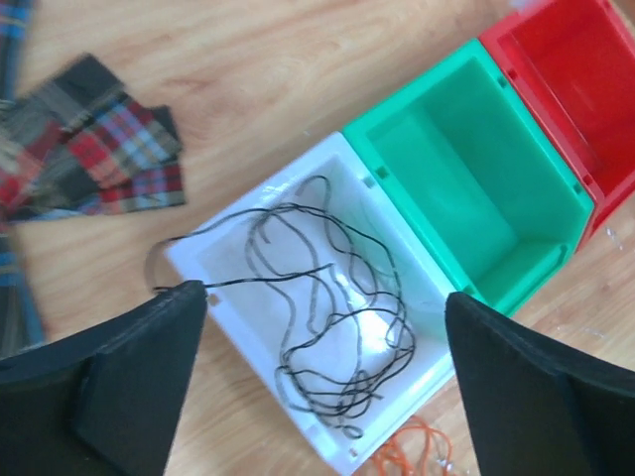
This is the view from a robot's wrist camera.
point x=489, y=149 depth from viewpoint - 32.2 cm
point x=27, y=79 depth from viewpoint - 29.0 cm
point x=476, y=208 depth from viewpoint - 35.4 cm
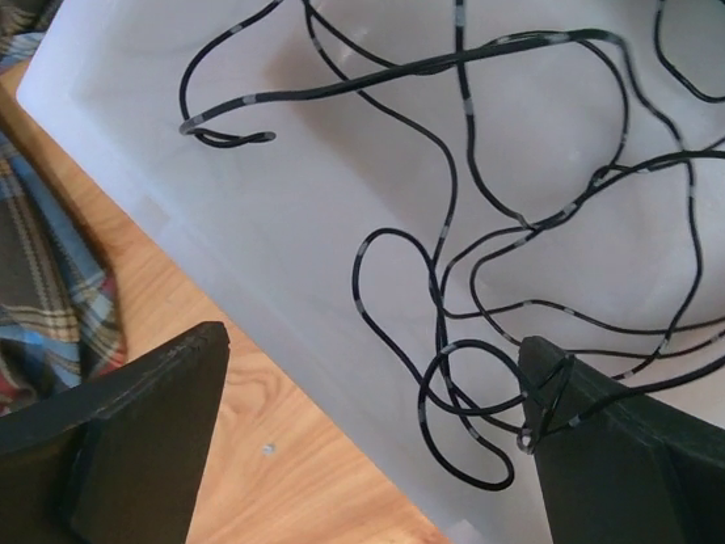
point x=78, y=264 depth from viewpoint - 21.1 cm
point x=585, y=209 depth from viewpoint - 15.5 cm
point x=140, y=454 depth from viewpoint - 9.8 cm
